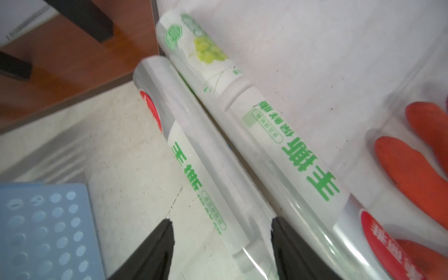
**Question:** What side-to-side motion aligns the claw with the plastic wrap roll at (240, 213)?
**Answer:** 1.4 centimetres to the right

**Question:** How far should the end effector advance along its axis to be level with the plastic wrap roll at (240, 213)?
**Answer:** 1.9 centimetres

